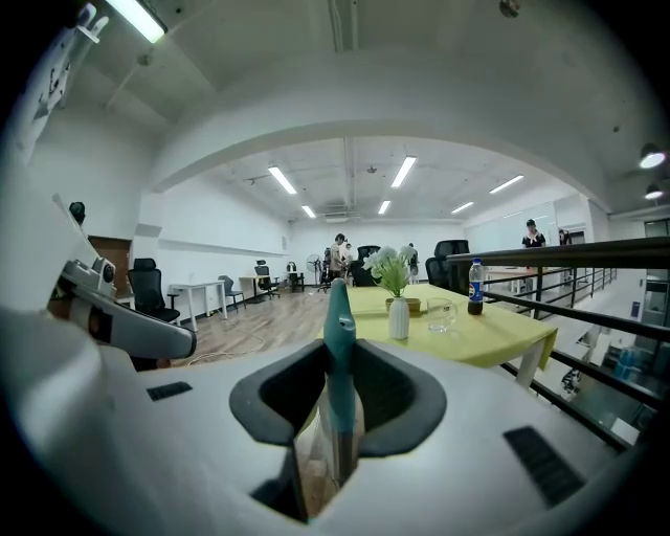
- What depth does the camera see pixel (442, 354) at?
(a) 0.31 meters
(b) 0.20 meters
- (a)
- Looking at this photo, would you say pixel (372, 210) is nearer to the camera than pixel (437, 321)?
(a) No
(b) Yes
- (a)
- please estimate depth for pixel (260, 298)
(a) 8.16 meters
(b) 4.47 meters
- (b)
